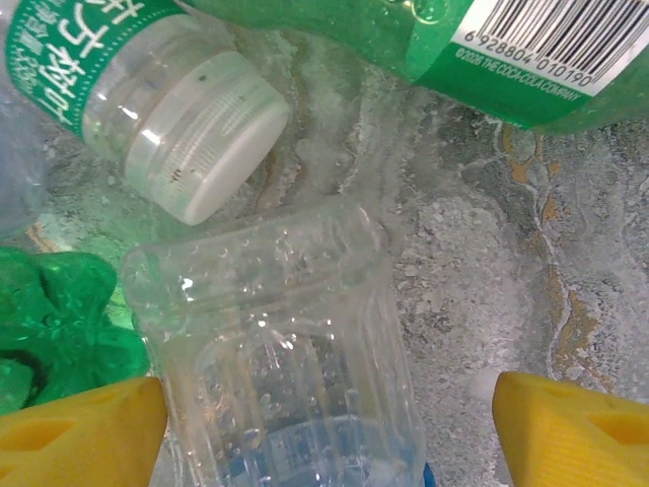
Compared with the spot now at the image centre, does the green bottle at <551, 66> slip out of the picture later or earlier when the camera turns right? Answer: later
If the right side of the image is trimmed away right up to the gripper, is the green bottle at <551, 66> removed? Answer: yes
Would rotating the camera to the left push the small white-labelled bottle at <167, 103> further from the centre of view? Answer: no
